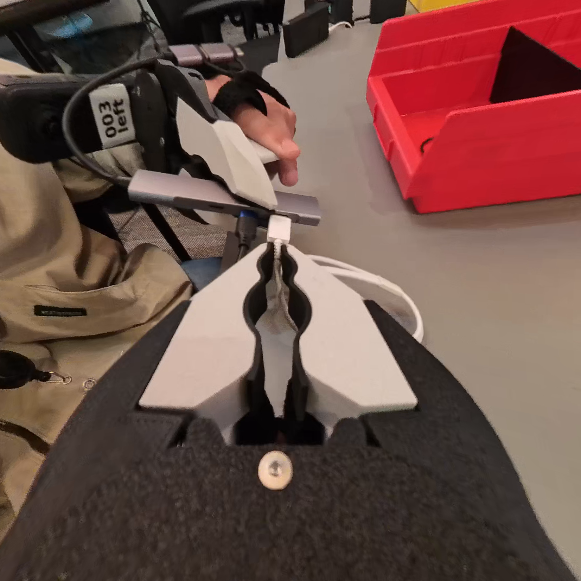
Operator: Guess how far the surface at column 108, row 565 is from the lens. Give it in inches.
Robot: 1.6 inches
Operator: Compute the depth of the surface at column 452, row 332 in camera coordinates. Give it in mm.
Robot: 213 millimetres
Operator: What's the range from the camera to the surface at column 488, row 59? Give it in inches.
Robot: 12.6 inches
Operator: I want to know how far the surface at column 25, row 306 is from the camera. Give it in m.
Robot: 0.223 metres
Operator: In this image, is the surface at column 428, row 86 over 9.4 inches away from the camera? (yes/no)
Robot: Yes
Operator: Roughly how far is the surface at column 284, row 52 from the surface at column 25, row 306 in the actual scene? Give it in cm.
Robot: 69.0 centimetres
